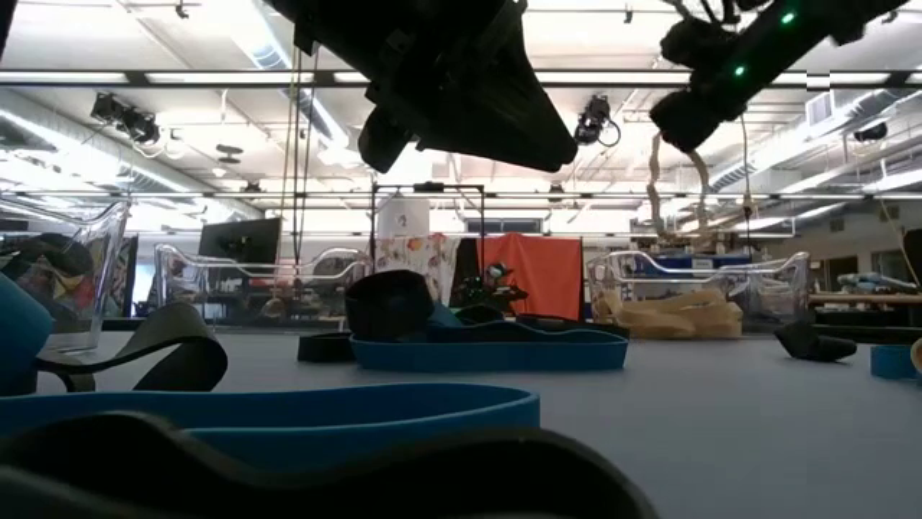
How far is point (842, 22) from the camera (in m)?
0.389
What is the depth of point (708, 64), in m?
0.480
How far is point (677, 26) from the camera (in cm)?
49.9
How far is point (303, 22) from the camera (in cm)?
21.5
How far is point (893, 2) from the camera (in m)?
0.422
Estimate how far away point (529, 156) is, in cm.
25.2
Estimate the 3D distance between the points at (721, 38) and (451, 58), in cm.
40.7
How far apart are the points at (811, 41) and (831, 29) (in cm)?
2.2
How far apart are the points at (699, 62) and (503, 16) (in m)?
0.377
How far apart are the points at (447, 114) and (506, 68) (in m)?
0.038
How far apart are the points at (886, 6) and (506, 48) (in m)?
0.438
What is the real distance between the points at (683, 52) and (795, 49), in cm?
9.6
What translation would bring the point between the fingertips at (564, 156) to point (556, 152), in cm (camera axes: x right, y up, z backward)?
-0.7, -0.1, 1.4
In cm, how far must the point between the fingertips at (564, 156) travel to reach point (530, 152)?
1.8
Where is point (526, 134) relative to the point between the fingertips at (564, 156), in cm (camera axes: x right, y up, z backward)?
-2.4, 0.5, 2.6
